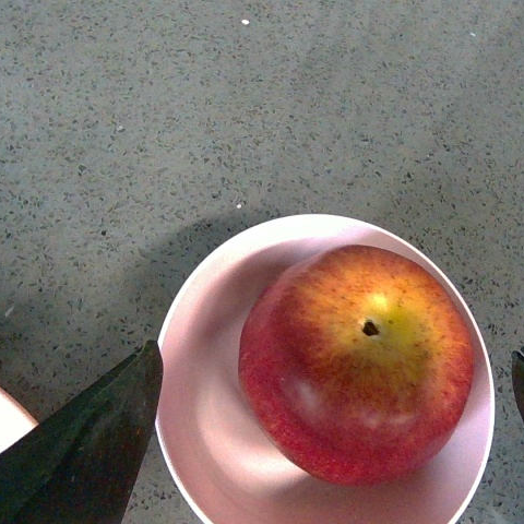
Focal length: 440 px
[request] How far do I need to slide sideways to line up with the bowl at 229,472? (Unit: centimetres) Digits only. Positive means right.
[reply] -3.2
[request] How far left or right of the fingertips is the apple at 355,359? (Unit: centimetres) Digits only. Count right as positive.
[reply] +0.8
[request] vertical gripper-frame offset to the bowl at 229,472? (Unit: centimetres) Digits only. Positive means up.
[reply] -7.3
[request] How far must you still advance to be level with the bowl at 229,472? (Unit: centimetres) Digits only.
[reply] 2.1
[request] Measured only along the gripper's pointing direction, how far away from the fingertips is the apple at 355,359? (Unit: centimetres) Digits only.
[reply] 1.3
